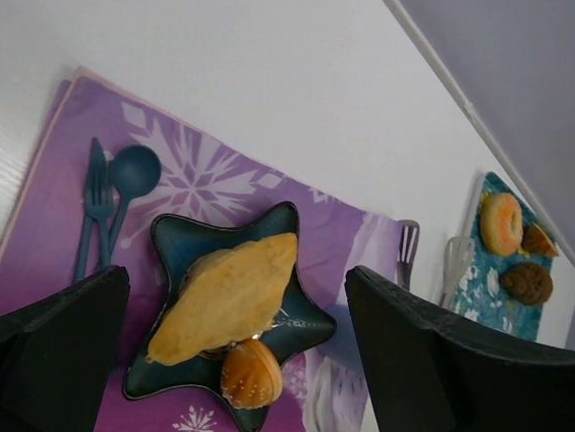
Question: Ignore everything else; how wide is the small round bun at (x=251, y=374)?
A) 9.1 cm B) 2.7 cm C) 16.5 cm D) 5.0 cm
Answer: D

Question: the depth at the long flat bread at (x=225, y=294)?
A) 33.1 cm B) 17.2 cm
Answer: A

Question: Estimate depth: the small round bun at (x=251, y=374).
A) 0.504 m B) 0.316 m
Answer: B

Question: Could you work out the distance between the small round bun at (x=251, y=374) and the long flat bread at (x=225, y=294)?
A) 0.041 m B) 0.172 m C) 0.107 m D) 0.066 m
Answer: D

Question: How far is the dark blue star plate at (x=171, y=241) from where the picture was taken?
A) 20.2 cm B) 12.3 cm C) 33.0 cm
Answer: C

